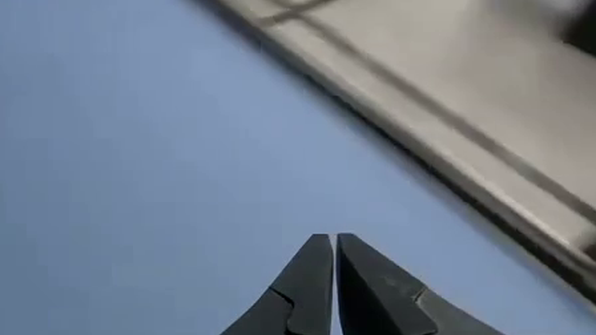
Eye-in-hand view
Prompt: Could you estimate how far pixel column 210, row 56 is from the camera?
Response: 0.511 meters.

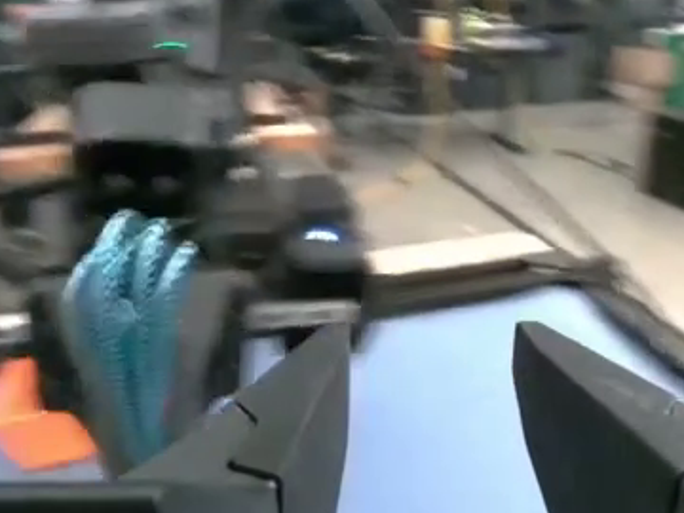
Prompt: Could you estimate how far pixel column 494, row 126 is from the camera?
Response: 4.648 meters.

